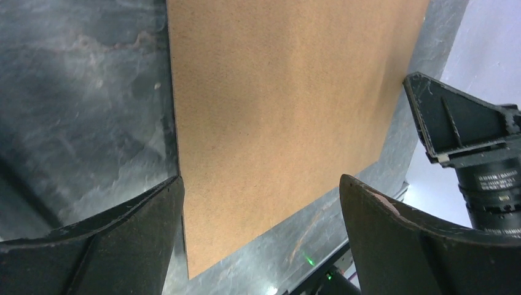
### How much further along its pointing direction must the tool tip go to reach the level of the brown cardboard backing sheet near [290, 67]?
8.1 centimeters

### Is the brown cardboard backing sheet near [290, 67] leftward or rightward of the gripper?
right

